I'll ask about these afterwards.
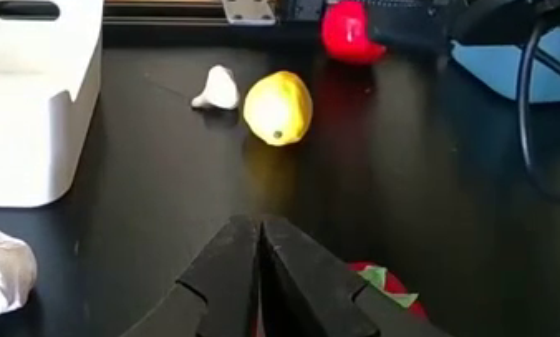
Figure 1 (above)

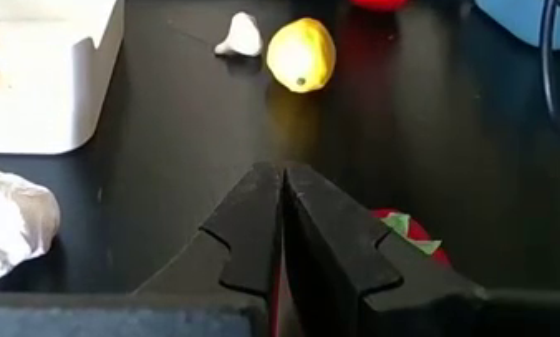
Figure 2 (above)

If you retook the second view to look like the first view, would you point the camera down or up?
Up
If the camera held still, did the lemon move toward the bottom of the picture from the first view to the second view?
No
